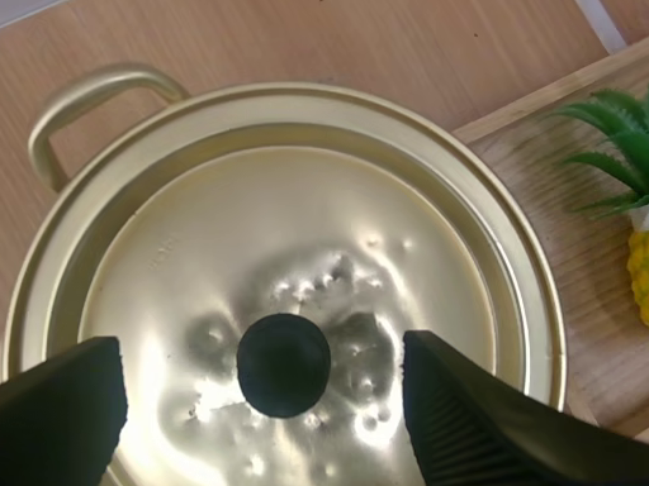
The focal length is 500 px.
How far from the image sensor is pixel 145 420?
14.8 centimetres

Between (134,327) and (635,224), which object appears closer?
(134,327)

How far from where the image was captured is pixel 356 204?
0.16 m

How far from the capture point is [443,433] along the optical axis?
3.62 inches

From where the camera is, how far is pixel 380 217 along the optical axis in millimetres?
164

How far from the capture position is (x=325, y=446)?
148 mm

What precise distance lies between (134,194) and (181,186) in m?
0.01

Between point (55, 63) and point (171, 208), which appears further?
point (55, 63)

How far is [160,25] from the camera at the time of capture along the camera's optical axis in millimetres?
244

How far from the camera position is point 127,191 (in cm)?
15.5

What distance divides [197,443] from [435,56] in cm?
21.1

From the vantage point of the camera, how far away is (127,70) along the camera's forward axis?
14.5 centimetres

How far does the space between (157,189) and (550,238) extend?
0.18 m

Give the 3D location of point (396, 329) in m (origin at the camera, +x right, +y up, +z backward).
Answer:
(0.023, -0.028, -0.156)

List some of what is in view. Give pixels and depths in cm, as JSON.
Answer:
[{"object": "lid", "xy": [159, 276], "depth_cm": 15.6}, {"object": "tray", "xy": [538, 163], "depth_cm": 23.9}]

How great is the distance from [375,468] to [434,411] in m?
0.06

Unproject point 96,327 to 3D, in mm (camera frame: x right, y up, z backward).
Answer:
(-71, -27, -153)

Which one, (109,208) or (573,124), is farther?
(573,124)
